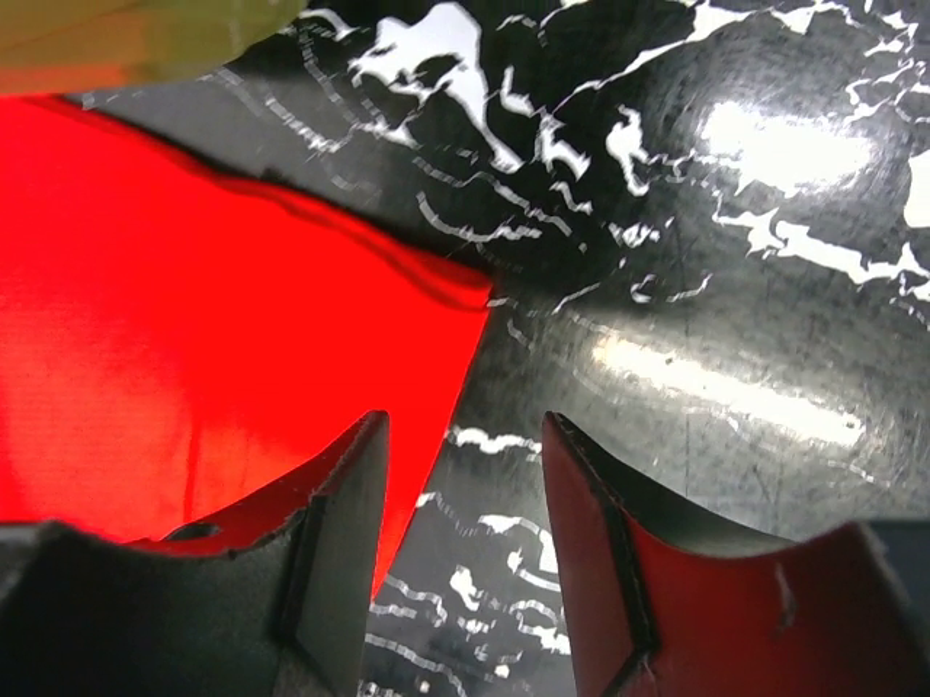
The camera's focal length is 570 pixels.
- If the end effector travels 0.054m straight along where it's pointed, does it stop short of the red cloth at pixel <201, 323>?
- yes
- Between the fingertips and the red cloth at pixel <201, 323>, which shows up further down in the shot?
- the fingertips
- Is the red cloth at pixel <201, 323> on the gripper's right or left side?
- left
